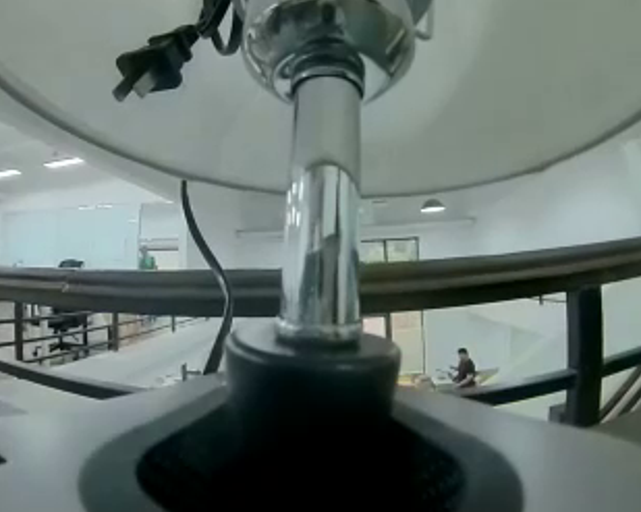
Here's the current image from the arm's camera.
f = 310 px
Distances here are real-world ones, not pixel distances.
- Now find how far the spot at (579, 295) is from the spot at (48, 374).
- 1046 millimeters
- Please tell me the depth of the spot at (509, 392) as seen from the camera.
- 479 millimeters
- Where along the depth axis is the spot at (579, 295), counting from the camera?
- 473 millimeters
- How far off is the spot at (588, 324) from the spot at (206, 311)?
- 660 millimeters
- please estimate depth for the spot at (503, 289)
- 473 millimeters
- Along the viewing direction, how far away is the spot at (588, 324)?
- 467 millimeters
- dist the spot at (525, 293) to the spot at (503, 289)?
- 46 millimeters
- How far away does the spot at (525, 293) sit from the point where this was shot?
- 474 millimeters
